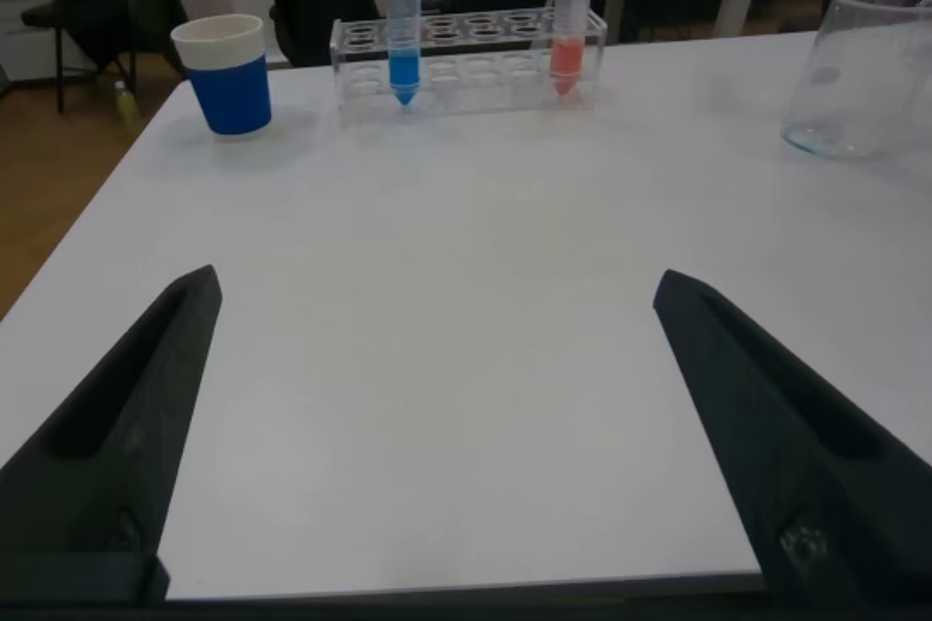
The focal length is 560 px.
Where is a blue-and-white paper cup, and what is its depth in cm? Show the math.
Location: (218, 42)
Endpoints: (189, 79), (266, 72)
Apparent size = √((266 − 189)² + (79 − 72)²) = 77 px
Actual size ≈ 6.5 cm
Distance from the camera = focal length × actual size / apparent size = 560 × 6.5 / 77 = 47.3 cm
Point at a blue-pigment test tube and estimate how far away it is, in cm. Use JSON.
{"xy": [401, 75], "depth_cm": 50.4}
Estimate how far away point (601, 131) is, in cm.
47.8
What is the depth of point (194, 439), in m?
0.271
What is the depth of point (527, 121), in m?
0.502
